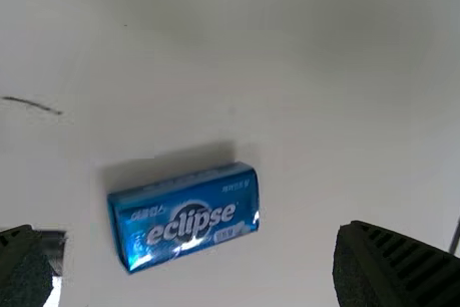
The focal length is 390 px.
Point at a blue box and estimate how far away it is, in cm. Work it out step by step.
Location: (184, 217)
Opposite edges: (178, 178), (196, 251)
Apparent span = √((196 − 178)² + (251 − 178)²) = 75 px
Actual span ≈ 3.6 cm
Distance from the camera = focal length × actual span ÷ apparent span = 390 × 3.6 ÷ 75 = 18.7 cm
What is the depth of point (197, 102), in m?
0.19
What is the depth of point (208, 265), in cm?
23.2
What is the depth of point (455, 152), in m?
0.32
